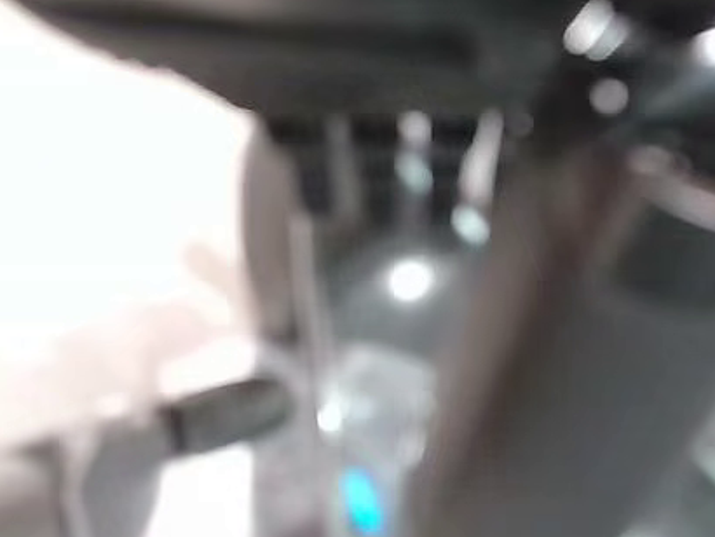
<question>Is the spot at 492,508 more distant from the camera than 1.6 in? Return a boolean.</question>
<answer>true</answer>
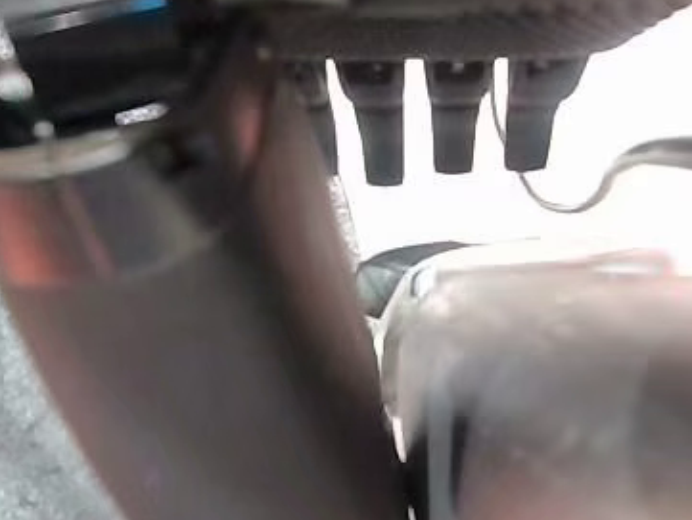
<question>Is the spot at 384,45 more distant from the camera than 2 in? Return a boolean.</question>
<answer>true</answer>
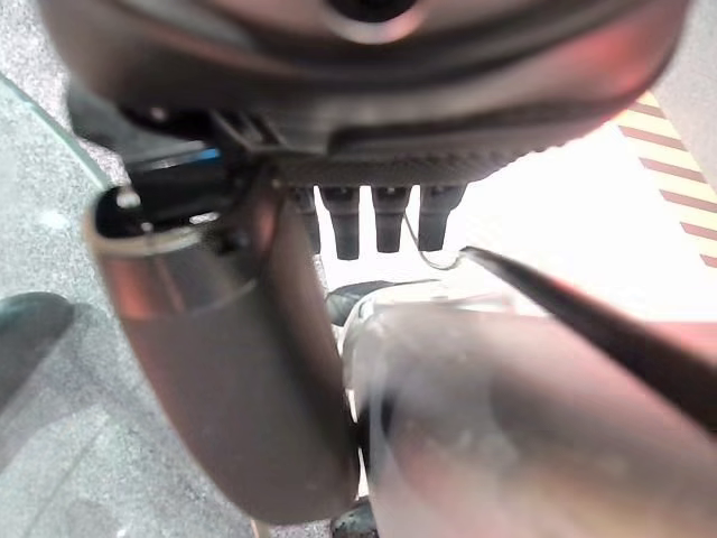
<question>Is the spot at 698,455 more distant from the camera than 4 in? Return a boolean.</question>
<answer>false</answer>
